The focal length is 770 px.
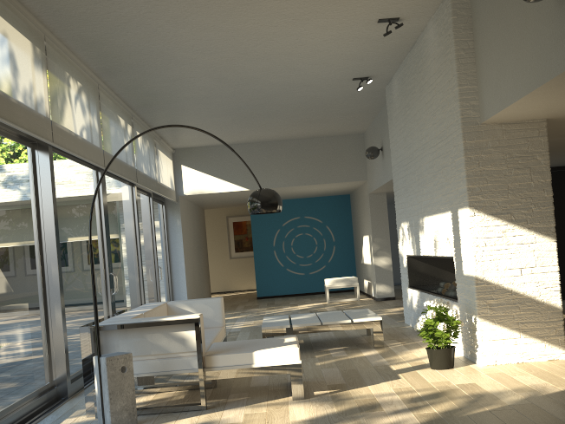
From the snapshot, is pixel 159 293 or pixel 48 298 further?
pixel 159 293

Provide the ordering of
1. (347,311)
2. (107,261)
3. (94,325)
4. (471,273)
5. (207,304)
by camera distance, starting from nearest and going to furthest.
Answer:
(94,325) < (471,273) < (207,304) < (107,261) < (347,311)

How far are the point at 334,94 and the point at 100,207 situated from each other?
12.1 ft

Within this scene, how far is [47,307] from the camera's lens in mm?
6210

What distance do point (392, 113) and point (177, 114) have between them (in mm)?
3039

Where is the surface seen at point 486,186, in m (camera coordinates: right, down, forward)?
(1.65, -0.20, 6.24)

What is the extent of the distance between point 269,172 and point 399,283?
5.86m

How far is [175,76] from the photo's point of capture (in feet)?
27.8

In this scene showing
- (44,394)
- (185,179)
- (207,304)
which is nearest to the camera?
(44,394)

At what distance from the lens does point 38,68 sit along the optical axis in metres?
6.11

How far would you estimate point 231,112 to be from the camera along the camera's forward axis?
10840mm

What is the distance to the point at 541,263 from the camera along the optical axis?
244 inches

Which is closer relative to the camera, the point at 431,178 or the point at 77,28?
the point at 77,28

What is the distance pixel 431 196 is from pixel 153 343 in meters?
3.45

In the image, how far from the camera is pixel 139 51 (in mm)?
7341

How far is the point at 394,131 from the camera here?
31.3 feet

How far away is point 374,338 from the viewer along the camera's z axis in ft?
25.3

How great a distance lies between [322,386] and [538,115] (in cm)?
271

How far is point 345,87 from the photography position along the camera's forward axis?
9.77 m

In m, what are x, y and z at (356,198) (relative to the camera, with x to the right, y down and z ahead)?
(1.55, -0.27, 16.08)

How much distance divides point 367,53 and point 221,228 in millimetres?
13472

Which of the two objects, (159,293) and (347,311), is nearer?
(347,311)

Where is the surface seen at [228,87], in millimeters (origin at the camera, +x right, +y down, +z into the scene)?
(-645, -1483, 9211)
